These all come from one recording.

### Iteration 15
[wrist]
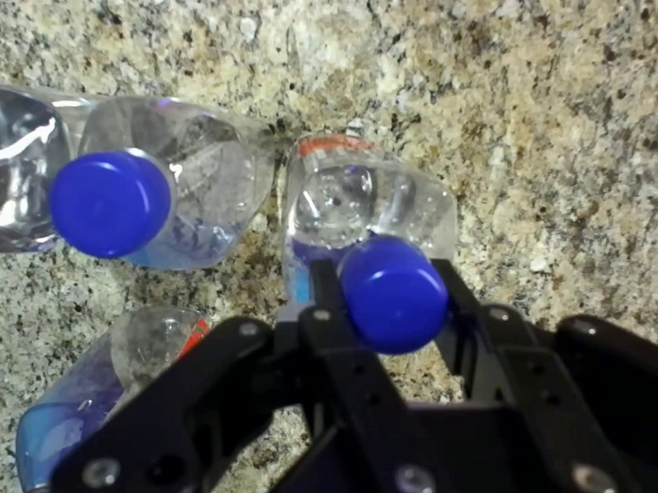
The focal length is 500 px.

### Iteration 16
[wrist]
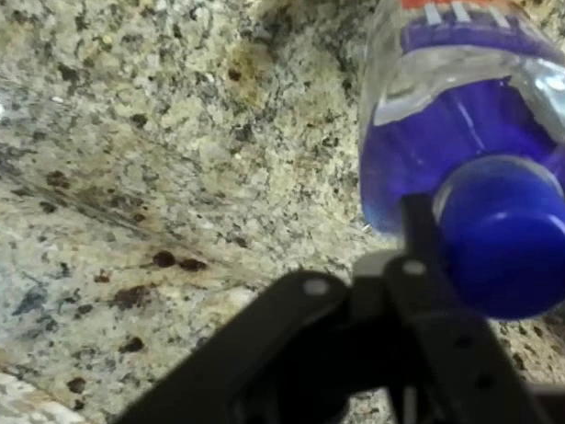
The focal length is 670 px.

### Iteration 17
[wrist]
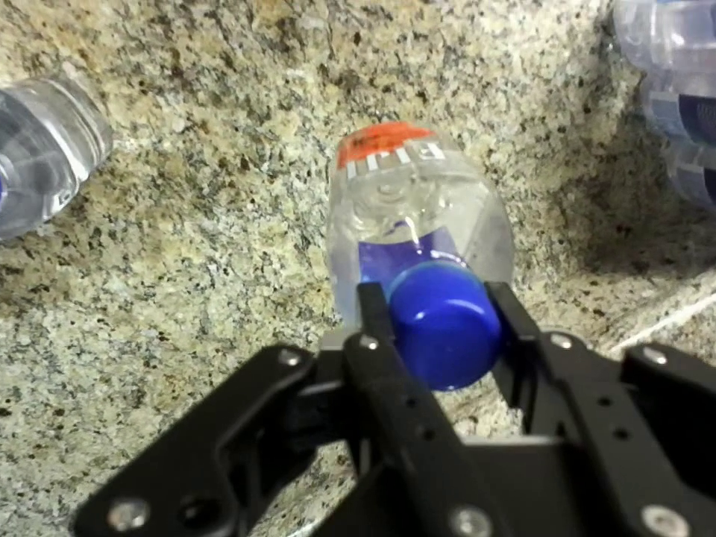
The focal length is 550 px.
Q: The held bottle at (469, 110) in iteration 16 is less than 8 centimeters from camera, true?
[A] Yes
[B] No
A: B

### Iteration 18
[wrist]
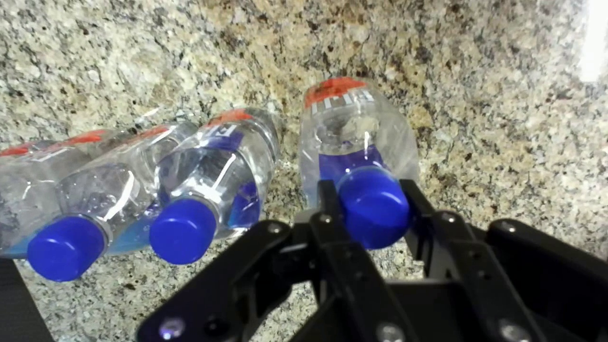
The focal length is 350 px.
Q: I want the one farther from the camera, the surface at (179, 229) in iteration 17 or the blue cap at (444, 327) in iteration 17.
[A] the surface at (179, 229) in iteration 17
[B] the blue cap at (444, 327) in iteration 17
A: A

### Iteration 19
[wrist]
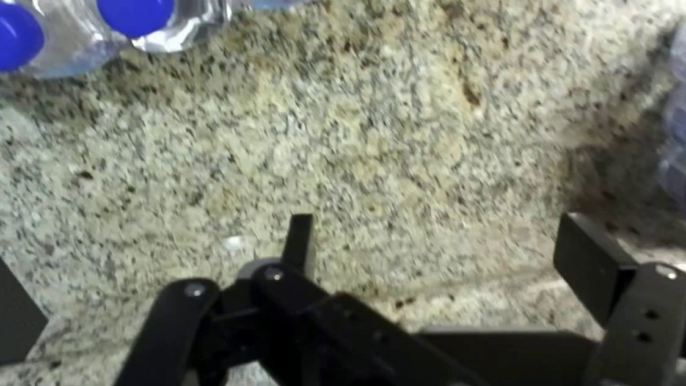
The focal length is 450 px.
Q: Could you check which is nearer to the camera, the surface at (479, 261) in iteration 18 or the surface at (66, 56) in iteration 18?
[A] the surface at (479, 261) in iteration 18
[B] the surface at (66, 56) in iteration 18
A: A
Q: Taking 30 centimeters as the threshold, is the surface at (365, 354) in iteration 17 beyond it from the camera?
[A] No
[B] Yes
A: A
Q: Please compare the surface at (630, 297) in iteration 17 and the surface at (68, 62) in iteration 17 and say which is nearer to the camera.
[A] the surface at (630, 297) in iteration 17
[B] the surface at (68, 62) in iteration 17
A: B
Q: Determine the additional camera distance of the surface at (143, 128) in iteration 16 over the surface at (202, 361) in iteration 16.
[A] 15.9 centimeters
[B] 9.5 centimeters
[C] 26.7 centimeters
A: C
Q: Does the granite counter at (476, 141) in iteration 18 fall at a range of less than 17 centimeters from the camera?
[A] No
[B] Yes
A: A
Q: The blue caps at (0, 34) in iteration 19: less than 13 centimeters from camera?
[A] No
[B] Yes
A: A
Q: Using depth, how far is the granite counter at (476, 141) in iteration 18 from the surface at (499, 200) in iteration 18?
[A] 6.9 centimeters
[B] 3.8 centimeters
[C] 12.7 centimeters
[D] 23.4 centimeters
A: A
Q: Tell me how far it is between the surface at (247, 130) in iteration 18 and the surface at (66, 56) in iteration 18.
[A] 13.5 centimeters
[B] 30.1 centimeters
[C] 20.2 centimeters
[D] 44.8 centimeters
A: C
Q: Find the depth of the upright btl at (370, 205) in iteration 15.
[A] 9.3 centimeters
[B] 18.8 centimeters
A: B
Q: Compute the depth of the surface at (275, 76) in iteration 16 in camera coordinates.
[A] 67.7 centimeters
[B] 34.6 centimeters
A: B
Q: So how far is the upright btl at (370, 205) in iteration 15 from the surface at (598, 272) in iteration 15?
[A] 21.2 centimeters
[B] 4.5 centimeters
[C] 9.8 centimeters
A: A
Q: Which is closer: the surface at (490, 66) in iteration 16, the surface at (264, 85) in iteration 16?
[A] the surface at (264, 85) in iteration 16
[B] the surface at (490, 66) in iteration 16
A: B
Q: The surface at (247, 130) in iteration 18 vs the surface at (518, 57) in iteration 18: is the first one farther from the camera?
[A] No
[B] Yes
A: A
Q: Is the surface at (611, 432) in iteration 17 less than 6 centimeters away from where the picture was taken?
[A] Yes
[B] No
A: B
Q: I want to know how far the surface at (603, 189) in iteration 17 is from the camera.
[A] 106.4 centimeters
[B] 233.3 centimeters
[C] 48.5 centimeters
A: C
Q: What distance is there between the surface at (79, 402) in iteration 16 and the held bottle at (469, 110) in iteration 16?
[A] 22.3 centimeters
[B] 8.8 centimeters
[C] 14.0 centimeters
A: A
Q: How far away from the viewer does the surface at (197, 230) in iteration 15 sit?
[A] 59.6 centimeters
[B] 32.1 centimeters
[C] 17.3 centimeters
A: C
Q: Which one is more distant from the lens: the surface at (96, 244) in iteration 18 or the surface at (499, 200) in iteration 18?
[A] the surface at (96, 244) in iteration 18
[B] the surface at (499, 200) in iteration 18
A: B
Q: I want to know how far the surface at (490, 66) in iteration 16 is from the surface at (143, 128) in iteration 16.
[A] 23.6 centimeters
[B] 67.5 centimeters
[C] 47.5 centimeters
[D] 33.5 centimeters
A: A
